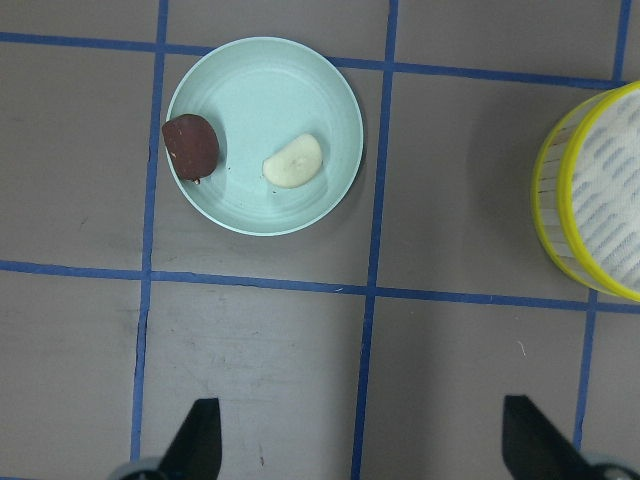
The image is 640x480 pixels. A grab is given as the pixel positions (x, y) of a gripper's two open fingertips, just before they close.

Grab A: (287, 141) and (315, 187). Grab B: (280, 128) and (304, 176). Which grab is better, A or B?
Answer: A

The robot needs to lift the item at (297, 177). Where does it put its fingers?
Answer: [[278, 142], [313, 192]]

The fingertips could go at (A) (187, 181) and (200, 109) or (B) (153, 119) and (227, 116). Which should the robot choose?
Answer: B

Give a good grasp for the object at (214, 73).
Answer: [[157, 123], [230, 133]]

